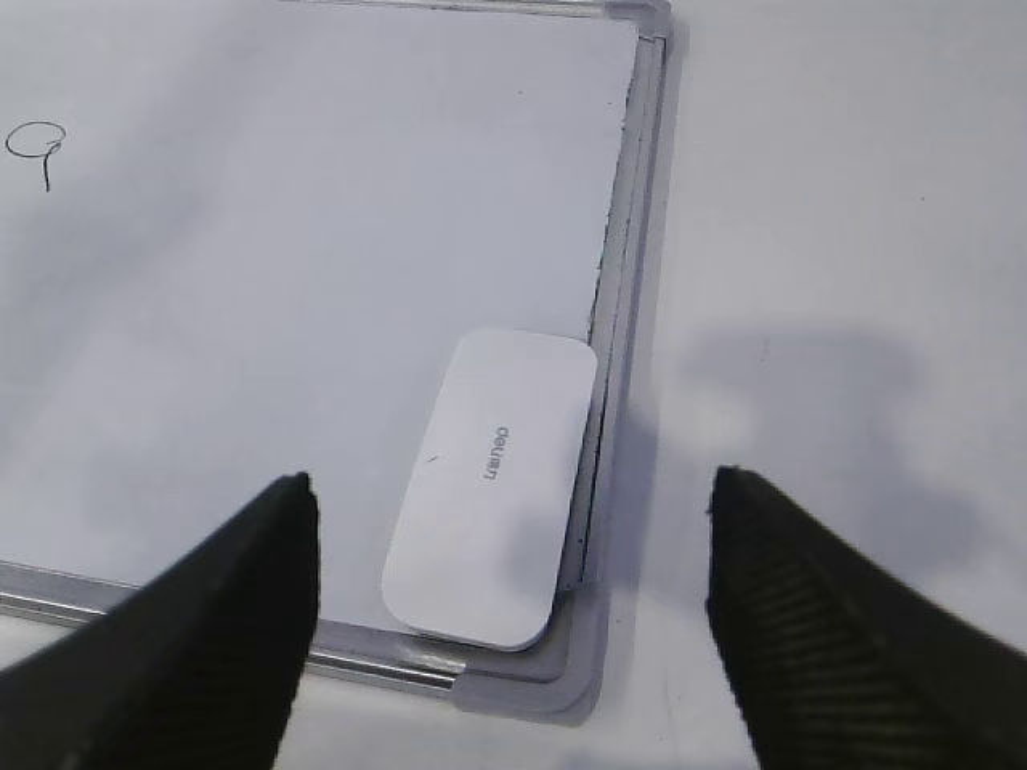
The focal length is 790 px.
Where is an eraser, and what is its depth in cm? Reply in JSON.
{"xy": [490, 486], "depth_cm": 32.5}
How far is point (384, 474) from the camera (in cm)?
36.7
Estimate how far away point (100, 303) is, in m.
0.425
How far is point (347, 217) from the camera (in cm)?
45.7
